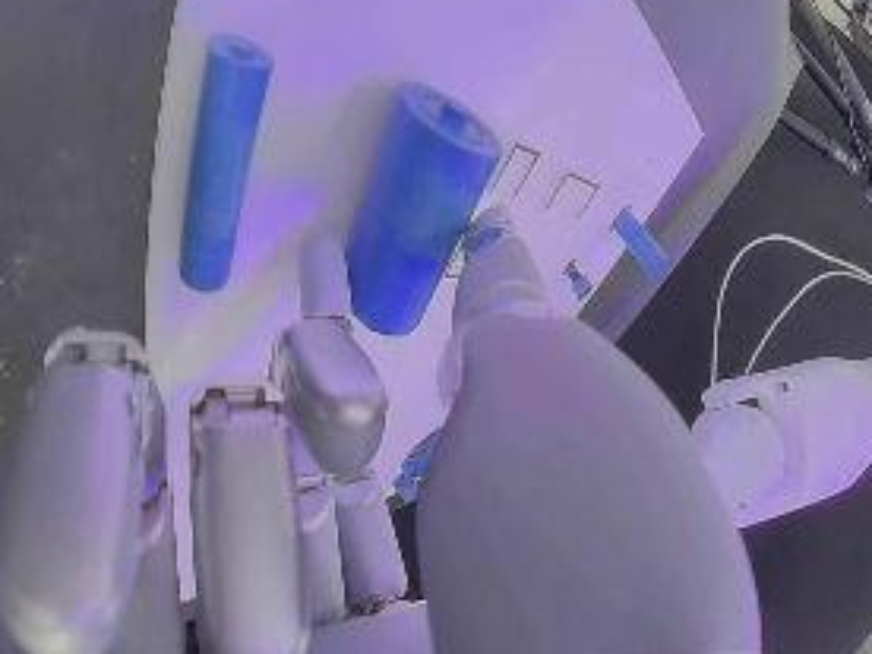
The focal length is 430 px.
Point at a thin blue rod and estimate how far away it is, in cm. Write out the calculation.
Position in the image: (225, 162)
Edge pixels: (200, 288), (242, 39)
Size in the image = √((242 − 200)² + (288 − 39)²) = 253 px
Real size ≈ 4.8 cm
Distance = focal length × real size ÷ size in the image = 430 × 4.8 ÷ 253 = 8.2 cm
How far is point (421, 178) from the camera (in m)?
0.107
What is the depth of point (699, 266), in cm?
66.3
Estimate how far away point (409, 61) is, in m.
0.110
